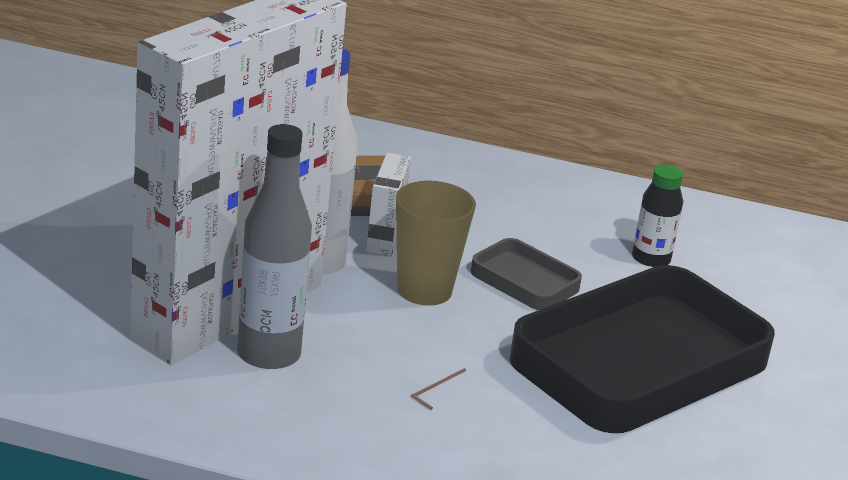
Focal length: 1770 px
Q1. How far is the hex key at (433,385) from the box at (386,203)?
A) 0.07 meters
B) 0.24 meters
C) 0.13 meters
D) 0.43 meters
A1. B

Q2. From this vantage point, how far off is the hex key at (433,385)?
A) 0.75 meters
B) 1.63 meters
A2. B

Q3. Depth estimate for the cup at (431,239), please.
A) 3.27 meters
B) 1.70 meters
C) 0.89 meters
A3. B

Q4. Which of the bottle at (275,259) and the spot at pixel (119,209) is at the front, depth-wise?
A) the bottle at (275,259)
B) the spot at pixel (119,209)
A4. A

